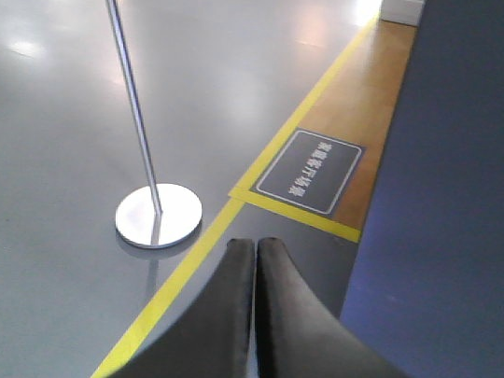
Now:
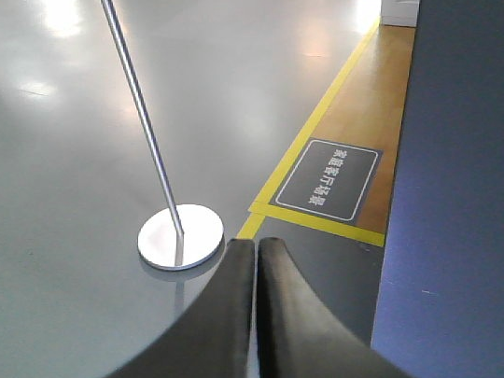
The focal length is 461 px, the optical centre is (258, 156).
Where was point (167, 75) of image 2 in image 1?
[160, 49]
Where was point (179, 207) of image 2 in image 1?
[160, 186]
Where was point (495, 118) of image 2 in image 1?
[475, 143]
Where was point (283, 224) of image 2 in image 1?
[261, 212]
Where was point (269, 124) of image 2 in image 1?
[258, 110]
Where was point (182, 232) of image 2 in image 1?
[160, 211]
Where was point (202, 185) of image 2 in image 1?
[185, 165]
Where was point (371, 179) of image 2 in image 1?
[352, 175]
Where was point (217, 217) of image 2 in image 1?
[197, 199]
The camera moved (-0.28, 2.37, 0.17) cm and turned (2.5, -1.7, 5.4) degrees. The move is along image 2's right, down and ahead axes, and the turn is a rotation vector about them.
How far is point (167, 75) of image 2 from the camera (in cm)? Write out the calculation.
Match in image 1: (160, 49)
Lens distortion: small
With the camera's turn undone = (160, 49) rotated by (-2.5, 1.7, -5.4) degrees = (166, 79)
Shift in y = 79 - 75 = 4 px, too small to triangulate
Depth by eye ≈ 257.4 cm
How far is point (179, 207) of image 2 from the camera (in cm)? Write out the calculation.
Match in image 1: (160, 186)
Lens distortion: small
With the camera's turn undone = (160, 186) rotated by (-2.5, 1.7, -5.4) degrees = (178, 214)
Shift in y = 214 - 207 = 7 px, too small to triangulate
Depth by eye ≈ 159.5 cm
